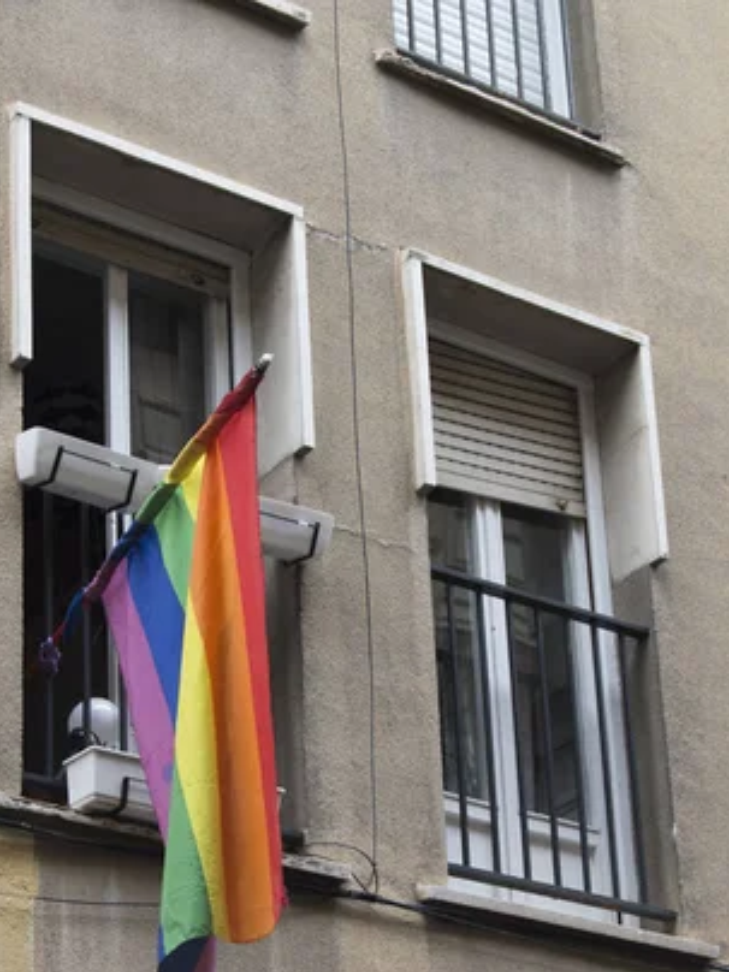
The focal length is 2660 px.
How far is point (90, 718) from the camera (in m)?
8.68
